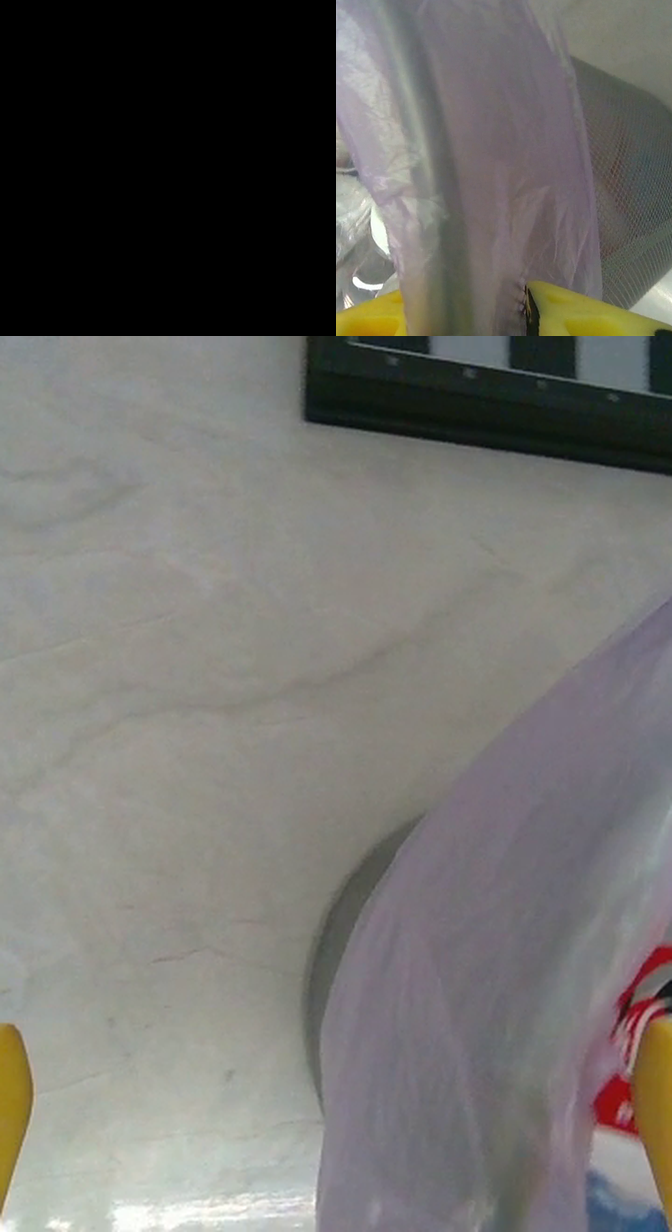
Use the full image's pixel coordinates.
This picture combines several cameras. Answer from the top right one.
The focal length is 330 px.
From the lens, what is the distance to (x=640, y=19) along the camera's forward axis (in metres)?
0.310

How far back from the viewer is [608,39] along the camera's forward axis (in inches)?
13.04

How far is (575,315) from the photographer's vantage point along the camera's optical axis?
70 millimetres

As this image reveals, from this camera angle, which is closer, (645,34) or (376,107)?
(376,107)

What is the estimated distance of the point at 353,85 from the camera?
0.215 feet

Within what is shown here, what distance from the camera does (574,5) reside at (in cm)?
35.3

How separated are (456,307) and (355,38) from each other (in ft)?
0.191

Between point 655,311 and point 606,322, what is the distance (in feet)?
0.938

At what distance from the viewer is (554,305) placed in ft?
0.243

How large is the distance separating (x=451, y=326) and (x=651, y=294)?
0.301m

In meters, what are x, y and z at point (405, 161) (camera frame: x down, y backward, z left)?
(-0.001, -0.065, 0.020)

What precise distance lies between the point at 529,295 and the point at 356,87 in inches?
2.45

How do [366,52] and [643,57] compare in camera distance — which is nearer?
[366,52]

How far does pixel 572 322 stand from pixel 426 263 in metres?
0.032

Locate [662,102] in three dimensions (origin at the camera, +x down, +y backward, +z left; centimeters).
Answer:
(-5.7, -29.9, -13.7)

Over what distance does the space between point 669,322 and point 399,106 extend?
0.327 metres

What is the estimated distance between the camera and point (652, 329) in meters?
0.065

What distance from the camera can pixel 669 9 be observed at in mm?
294

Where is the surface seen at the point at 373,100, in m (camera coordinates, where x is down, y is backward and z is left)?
(-0.014, -0.065, 0.026)

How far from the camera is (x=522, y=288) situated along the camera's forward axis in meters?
0.083

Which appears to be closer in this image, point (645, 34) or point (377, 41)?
point (377, 41)
